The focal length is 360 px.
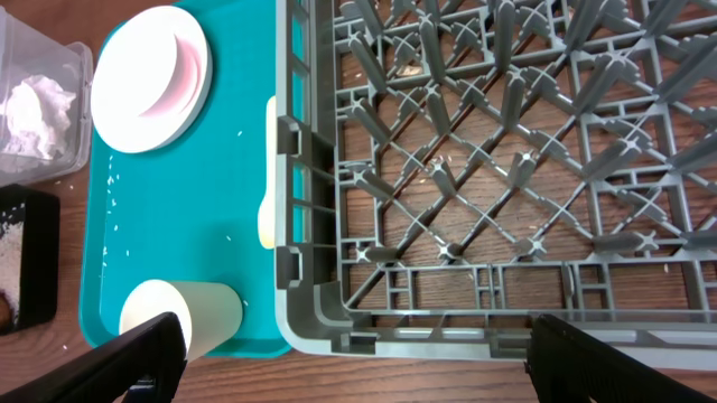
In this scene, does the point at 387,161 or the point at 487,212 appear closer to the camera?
the point at 487,212

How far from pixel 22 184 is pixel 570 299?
675mm

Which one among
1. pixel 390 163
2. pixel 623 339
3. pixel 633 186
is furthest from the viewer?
pixel 390 163

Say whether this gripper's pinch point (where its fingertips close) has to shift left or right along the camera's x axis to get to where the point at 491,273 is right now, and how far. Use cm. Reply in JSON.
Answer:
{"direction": "right", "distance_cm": 10.9}

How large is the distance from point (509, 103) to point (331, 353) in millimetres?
206

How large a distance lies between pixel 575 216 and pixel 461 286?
0.339 ft

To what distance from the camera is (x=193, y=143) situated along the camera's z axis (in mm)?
422

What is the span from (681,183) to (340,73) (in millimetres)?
293

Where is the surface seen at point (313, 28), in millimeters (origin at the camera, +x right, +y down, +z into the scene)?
(-38, -154, 325)

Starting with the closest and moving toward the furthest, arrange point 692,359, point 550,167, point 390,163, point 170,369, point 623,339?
1. point 170,369
2. point 692,359
3. point 623,339
4. point 550,167
5. point 390,163

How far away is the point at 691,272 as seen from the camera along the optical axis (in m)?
0.24

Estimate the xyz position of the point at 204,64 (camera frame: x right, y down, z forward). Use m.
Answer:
(-0.170, -0.153, 0.408)

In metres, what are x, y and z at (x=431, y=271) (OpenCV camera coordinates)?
(0.065, 0.061, 0.310)

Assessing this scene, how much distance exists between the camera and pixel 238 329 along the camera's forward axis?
36.6 cm

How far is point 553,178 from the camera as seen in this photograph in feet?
0.95

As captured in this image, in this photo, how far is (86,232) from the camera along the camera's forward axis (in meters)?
0.44

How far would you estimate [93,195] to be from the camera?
45.3 cm

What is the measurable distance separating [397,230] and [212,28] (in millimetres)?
337

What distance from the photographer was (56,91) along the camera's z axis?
0.48 metres

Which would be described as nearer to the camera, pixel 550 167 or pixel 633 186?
pixel 633 186

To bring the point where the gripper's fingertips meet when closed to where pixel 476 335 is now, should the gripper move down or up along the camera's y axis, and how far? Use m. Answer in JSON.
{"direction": "down", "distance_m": 0.050}

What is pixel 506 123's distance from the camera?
11.52 inches

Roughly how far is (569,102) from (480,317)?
183 mm

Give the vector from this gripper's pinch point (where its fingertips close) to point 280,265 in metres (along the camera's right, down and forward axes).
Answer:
(-0.052, 0.011, 0.158)

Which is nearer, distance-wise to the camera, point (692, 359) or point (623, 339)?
point (692, 359)

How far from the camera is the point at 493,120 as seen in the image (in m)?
0.31

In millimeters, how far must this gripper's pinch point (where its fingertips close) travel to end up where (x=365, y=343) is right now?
151
